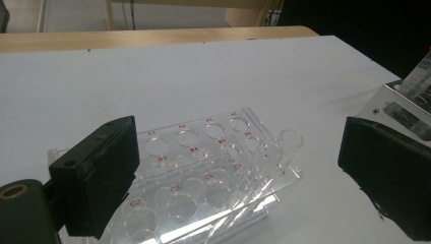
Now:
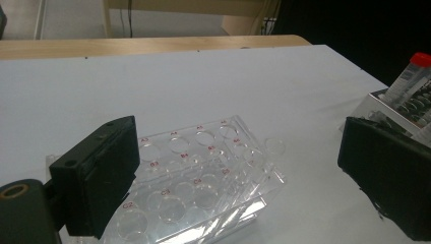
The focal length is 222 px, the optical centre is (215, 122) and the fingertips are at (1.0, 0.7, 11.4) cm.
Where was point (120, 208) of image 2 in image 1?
[127, 206]
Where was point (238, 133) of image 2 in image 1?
[249, 126]
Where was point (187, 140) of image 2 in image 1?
[196, 133]
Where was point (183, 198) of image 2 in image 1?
[193, 195]
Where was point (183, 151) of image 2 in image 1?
[192, 145]
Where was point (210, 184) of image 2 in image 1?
[222, 180]
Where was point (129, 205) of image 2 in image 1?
[137, 203]
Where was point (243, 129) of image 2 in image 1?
[254, 122]
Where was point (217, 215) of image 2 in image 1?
[228, 212]
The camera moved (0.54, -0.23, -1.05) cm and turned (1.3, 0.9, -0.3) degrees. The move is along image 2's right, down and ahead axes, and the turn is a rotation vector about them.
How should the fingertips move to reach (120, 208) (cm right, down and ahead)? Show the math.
Match in image 1: (127, 206)
Lens distortion: small
Corrected for the turn = (127, 206) rotated by (-1.3, -0.9, 0.3) degrees = (122, 212)
Shift in y = 212 - 208 = 4 px, too small to triangulate
Estimated depth ≈ 13.5 cm
Right of the camera = (x - centre x) · depth / focal length = (120 - 215) · 13.5 / 222 = -5.8 cm
Down from the camera = (y - centre y) · depth / focal length = (208 - 122) · 13.5 / 222 = 5.2 cm
From the fingertips = (right, down, depth) - fingertips = (-5.8, 5.2, 13.5) - (1.0, 0.7, 11.4) = (-6.8, 4.5, 2.1) cm
If I closed now, would that point be between the fingertips? no
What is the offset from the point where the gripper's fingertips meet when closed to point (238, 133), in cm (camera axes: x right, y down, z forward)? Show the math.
Match in image 1: (249, 126)
Lens distortion: small
Corrected for the turn = (249, 126) rotated by (-1.3, -0.9, 0.3) degrees = (245, 131)
Shift in x = 245 - 238 = 7 px, too small to triangulate
Estimated depth ≈ 20.2 cm
Right of the camera = (x - centre x) · depth / focal length = (238 - 215) · 20.2 / 222 = 2.1 cm
Down from the camera = (y - centre y) · depth / focal length = (133 - 122) · 20.2 / 222 = 1.0 cm
From the fingertips = (right, down, depth) - fingertips = (2.1, 1.0, 20.2) - (1.0, 0.7, 11.4) = (1.1, 0.3, 8.8) cm
If I closed now, would that point be between the fingertips? no
